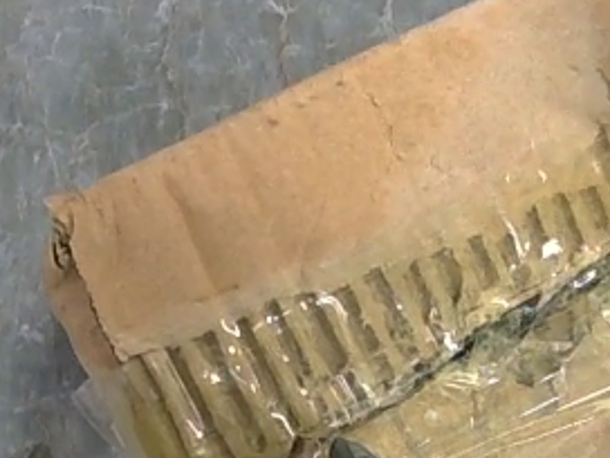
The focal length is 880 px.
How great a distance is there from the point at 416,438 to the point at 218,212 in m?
0.051

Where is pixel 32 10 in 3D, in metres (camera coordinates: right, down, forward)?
(-0.114, -0.091, 0.370)

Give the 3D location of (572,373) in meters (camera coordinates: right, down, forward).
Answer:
(0.046, 0.026, 0.158)

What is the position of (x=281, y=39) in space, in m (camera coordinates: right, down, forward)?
(-0.011, -0.079, 0.389)

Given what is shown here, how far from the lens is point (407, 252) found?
0.150 meters

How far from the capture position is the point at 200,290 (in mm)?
139

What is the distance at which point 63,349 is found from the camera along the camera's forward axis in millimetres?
346

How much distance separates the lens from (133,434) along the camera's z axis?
139 millimetres

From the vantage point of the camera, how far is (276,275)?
0.143m

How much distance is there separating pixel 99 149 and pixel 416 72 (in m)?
0.232

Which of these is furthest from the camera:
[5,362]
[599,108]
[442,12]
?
[442,12]

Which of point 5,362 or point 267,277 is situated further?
point 5,362

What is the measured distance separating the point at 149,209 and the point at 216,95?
246mm

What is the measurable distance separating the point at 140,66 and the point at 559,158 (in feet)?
0.819

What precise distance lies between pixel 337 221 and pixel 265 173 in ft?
0.046

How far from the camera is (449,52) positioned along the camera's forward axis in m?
0.160

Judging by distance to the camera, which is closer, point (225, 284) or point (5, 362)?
point (225, 284)

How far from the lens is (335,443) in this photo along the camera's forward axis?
0.468ft

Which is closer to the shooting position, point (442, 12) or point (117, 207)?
point (117, 207)

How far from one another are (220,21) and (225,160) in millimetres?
254

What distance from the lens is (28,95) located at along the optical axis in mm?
363

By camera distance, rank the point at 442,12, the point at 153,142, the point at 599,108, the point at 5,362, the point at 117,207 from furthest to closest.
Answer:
1. the point at 442,12
2. the point at 153,142
3. the point at 5,362
4. the point at 599,108
5. the point at 117,207

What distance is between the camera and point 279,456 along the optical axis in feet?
0.465
